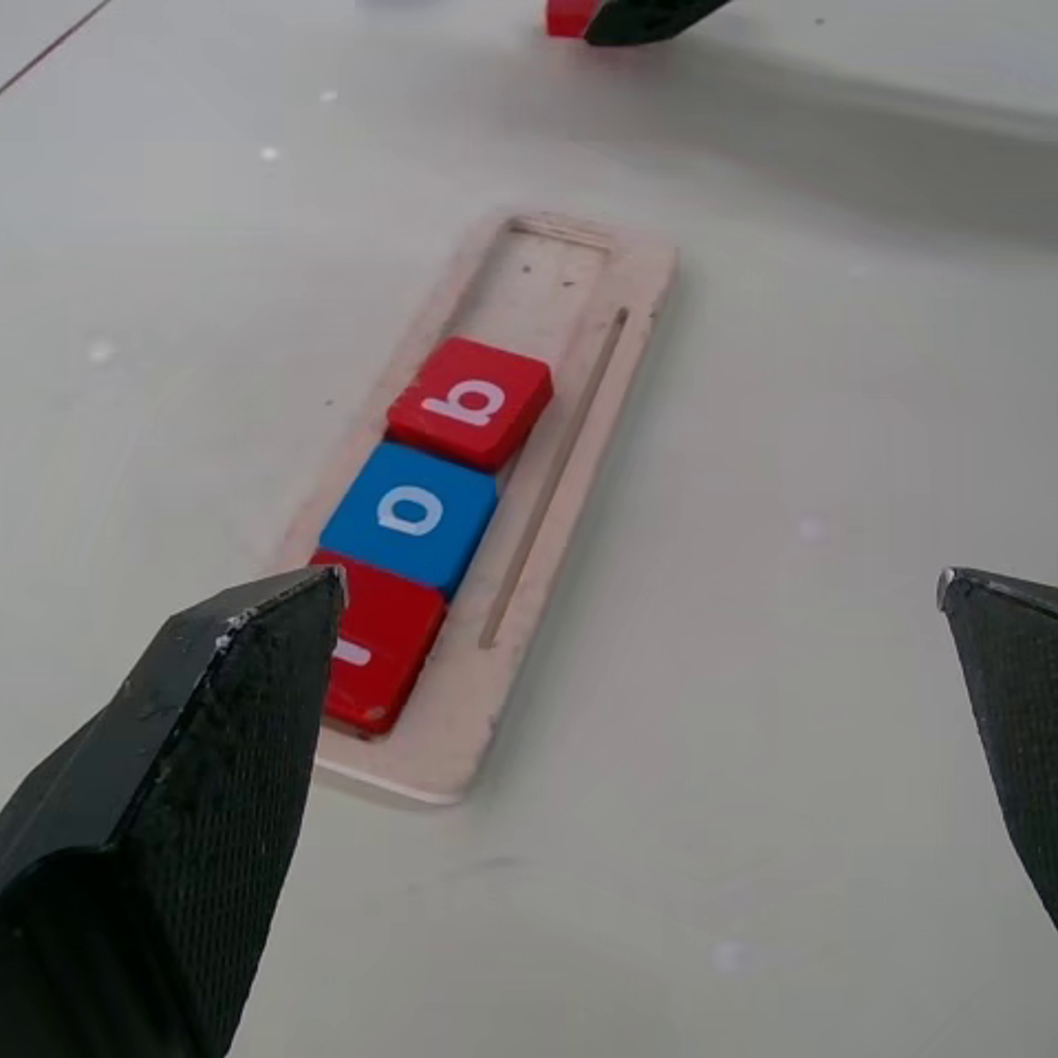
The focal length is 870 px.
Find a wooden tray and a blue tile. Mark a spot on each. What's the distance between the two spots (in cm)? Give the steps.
Wooden tray: pixel (563, 292), depth ≈ 23.7 cm
Blue tile: pixel (413, 516), depth ≈ 19.0 cm
Difference across the image ≈ 7.0 cm
Depth difference = 23.7 - 19.0 = 4.7 cm
Total distance = √(difference across the image² + depth difference²) = √(7.0² + 4.7²) = 8.4 cm
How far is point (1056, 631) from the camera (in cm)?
7.8
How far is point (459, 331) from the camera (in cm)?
22.8
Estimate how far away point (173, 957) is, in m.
0.062
